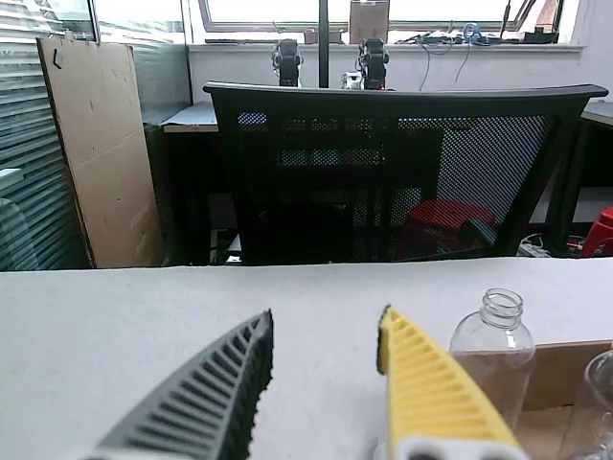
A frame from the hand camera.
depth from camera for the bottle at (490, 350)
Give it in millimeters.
214 mm, roughly.
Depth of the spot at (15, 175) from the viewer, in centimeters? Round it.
I'd say 89 cm.
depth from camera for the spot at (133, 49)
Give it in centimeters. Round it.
It's 133 cm away.
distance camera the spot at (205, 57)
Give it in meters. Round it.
About 2.05 m from the camera.
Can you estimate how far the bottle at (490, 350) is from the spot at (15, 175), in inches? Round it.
Straight line: 39 in.
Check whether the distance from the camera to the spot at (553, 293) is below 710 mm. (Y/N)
Y.
